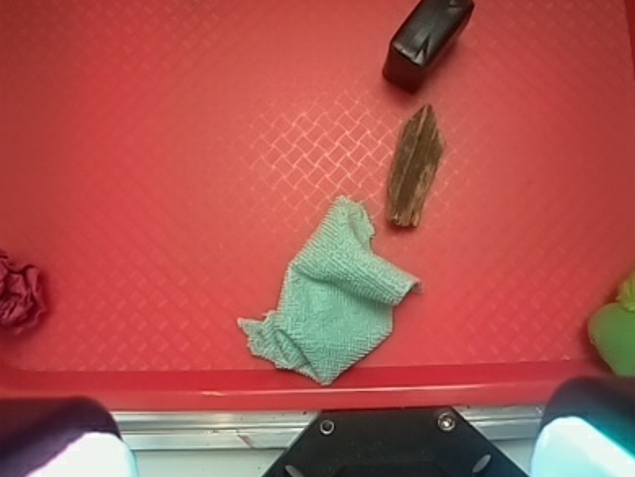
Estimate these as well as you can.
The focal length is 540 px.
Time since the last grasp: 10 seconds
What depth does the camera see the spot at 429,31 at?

Approximately 0.256 m.

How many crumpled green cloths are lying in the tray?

There is one.

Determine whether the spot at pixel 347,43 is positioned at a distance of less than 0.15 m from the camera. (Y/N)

N

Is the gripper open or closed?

The gripper is open.

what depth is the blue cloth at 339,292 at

I'd say 0.270 m.

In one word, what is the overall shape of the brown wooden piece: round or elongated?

Elongated

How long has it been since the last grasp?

10 seconds

